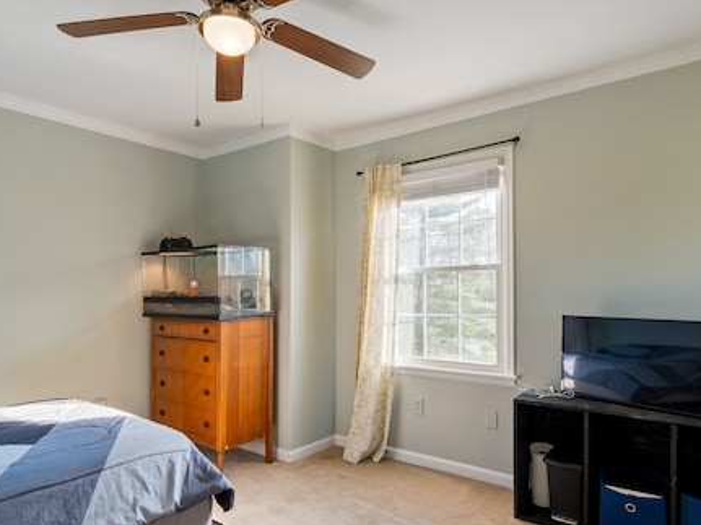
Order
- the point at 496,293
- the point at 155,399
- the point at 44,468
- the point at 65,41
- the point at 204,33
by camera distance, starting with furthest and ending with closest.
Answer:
the point at 155,399 > the point at 496,293 > the point at 65,41 > the point at 204,33 > the point at 44,468

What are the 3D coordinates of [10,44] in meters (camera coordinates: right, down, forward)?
(-1.71, -1.09, 2.53)

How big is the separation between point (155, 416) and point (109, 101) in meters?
2.32

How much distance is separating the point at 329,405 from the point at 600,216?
2404mm

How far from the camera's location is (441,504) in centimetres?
277

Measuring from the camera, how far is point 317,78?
9.59 ft

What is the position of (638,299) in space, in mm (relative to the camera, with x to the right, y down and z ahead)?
(1575, 209, 2625)

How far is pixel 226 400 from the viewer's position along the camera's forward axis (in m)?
3.29

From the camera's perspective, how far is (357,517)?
263 centimetres

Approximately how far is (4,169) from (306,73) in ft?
6.75

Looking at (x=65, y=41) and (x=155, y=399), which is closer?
(x=65, y=41)

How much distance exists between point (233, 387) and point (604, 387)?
2323mm

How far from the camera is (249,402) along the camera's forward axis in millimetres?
3439

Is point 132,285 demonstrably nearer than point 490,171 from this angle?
No

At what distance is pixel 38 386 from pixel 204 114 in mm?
2166

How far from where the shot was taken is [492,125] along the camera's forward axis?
3.25m

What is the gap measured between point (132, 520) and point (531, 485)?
2120mm

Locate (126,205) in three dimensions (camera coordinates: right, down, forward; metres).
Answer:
(-1.73, -0.43, 3.80)

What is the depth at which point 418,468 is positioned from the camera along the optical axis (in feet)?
11.0

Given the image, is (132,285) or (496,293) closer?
(496,293)

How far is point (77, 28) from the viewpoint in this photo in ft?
6.21

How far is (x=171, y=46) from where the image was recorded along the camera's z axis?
2.57 meters

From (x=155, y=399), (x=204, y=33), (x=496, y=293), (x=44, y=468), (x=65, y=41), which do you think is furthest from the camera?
(x=155, y=399)
